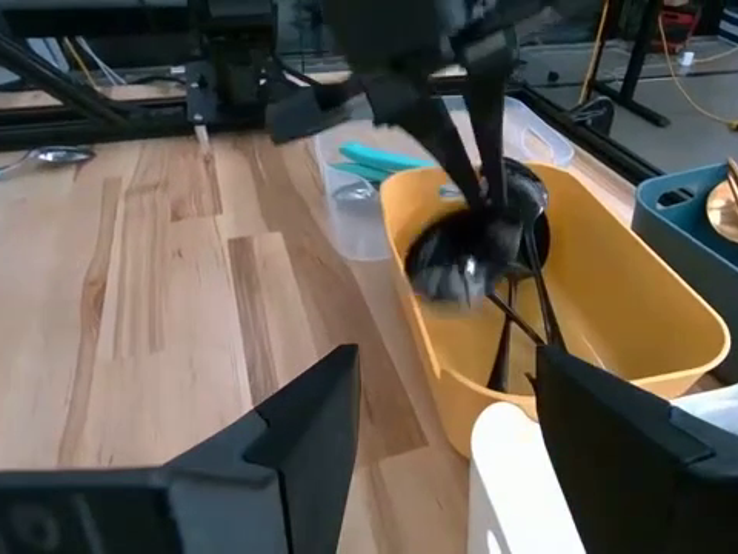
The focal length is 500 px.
How big is the gap between the gripper tips and the yellow tray located at (640, 325)?
A: 15 centimetres
B: 6 centimetres
C: 10 centimetres
D: 23 centimetres
Answer:
D
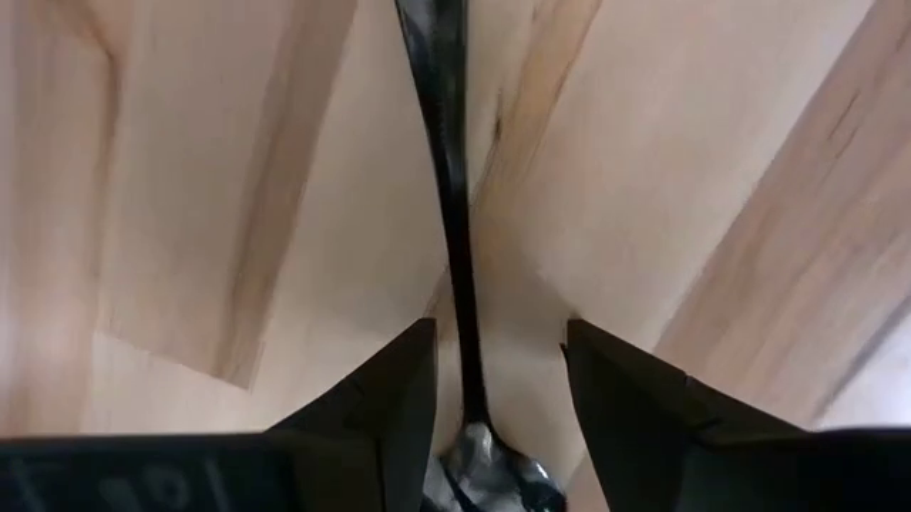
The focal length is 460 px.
How big is the gap between the gripper tips and the dark slim utensil located at (481, 477)?
A: 2 centimetres
B: 4 centimetres
Answer:
B
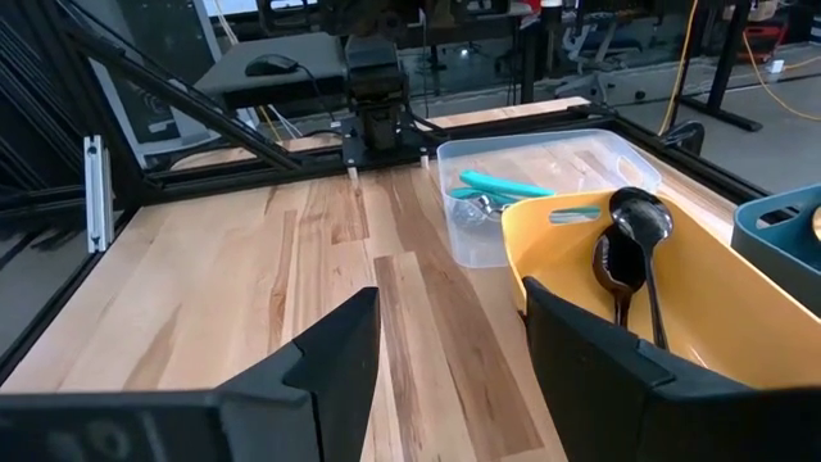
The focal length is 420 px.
How big is the gap between the gripper tips and the spoon located at (639, 213)?
A: 27 centimetres
B: 224 centimetres
C: 111 centimetres
D: 55 centimetres
Answer:
A
